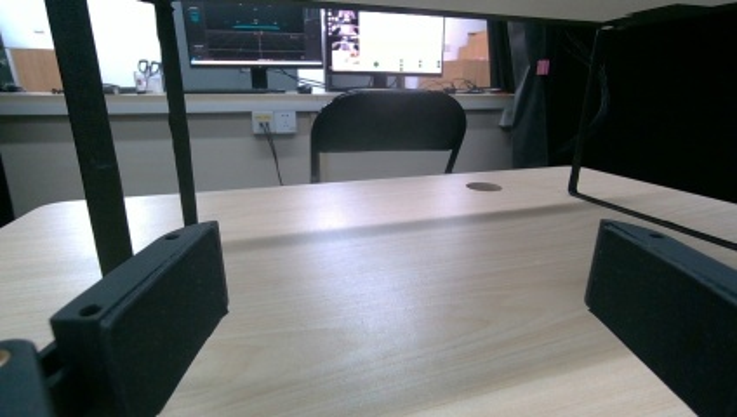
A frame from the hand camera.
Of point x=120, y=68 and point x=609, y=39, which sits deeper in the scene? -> Point x=120, y=68
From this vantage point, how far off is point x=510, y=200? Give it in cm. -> 50.2 centimetres
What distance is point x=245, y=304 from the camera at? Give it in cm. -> 25.7 centimetres
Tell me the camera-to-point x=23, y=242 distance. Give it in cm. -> 35.9 centimetres
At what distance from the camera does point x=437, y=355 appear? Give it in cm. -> 20.8 centimetres
